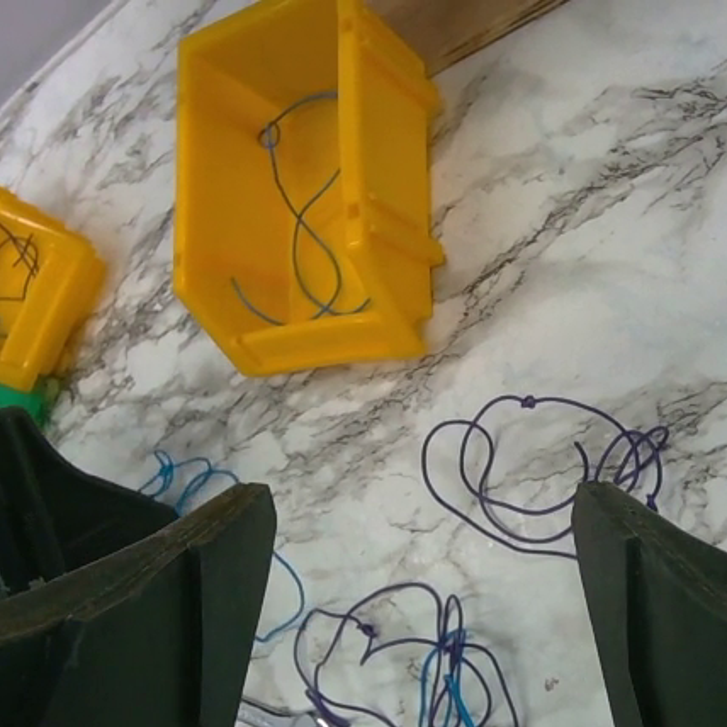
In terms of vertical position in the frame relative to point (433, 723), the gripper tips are further up.
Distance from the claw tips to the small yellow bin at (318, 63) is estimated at 30.6 cm.
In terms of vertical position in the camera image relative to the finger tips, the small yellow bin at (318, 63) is further up.
